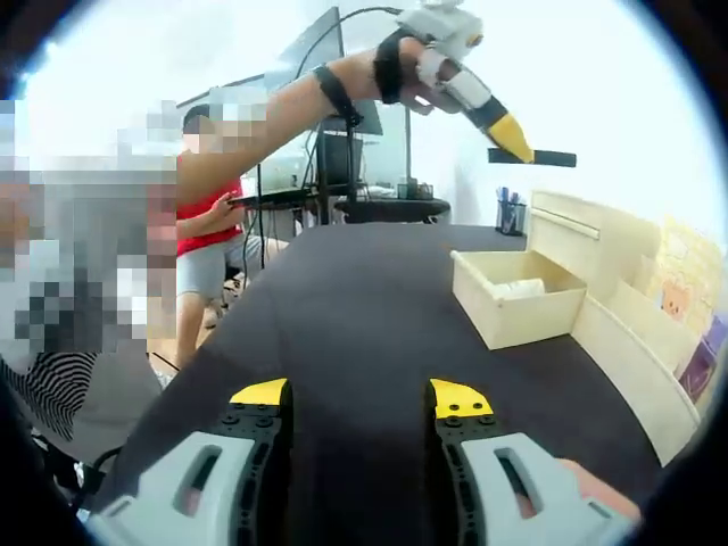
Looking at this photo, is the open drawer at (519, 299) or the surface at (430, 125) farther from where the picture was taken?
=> surface at (430, 125)
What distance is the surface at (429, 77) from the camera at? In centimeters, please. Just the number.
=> 14.8
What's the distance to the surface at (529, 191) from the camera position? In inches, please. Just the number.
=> 22.8
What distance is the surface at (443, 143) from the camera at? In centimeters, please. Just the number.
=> 129.4
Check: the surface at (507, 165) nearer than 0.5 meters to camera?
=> no
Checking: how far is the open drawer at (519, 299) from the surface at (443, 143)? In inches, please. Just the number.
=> 56.7
